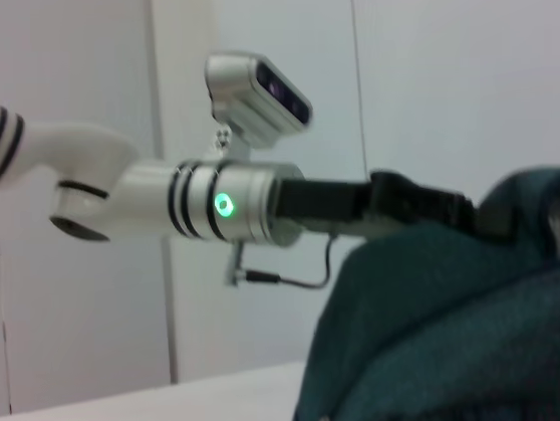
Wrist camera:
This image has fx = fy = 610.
The spot at [544, 17] closer than 0.7 m to the lens?
yes
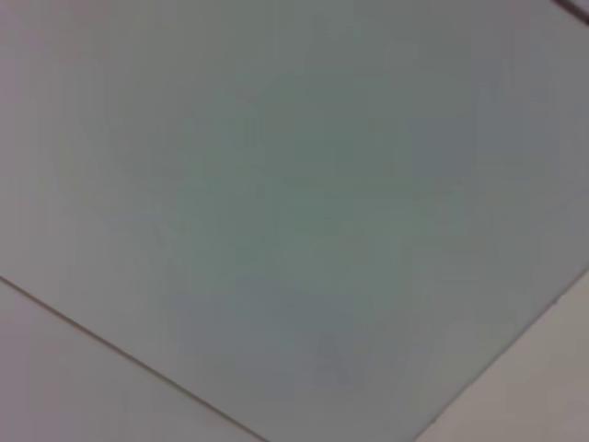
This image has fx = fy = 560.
The spot at [555, 79] closer than 0.26 m to the lens?
no
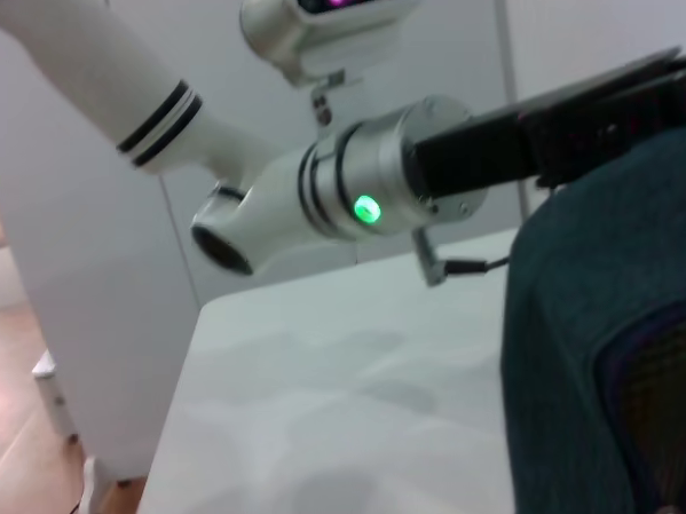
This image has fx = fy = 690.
The spot at [228, 396] closer than 1 m to the lens?
yes
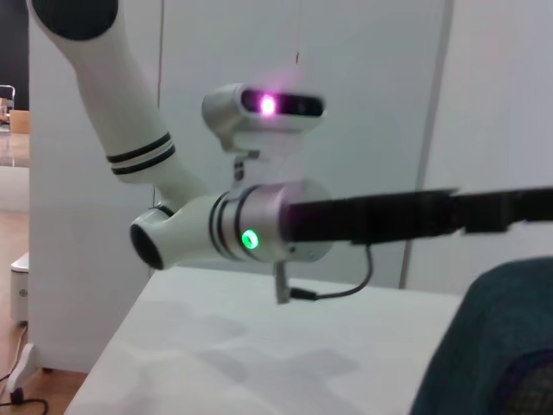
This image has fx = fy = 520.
The spot at [92, 163] closer than 1.9 m to the lens?
yes
